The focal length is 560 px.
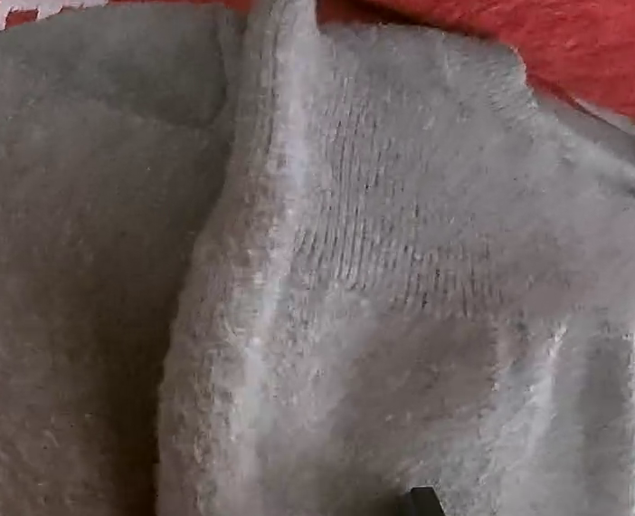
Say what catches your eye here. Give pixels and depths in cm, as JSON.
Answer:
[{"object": "small grey knit garment", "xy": [386, 301], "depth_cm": 13.5}]

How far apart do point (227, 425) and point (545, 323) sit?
0.108 meters

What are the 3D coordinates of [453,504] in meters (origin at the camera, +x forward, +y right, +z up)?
(0.128, 0.035, -0.061)

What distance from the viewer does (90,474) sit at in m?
0.087

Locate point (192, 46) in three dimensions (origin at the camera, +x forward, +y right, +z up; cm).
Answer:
(13.3, -3.1, 5.5)

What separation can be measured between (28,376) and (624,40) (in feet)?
0.709

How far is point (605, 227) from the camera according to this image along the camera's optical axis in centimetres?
19.8

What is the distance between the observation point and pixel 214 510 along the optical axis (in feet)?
0.301

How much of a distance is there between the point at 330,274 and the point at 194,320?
0.038 meters

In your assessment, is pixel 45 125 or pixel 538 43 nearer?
pixel 45 125

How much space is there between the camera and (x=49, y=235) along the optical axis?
4.04 inches

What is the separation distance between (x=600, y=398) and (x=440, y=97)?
11.2cm

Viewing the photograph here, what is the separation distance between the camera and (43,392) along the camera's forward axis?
9.0 cm

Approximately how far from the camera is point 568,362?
0.541 ft

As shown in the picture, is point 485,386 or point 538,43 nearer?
point 485,386

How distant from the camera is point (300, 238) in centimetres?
12.5

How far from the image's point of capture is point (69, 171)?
0.108m
